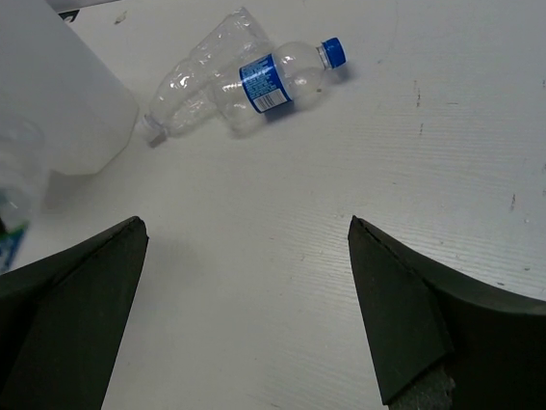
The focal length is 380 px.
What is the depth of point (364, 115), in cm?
40.0
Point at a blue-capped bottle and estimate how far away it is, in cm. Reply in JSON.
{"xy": [285, 76], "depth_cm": 41.2}
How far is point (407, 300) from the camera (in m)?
0.09
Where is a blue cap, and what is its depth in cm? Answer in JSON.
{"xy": [332, 45], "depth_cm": 40.3}
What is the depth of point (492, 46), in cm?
37.1
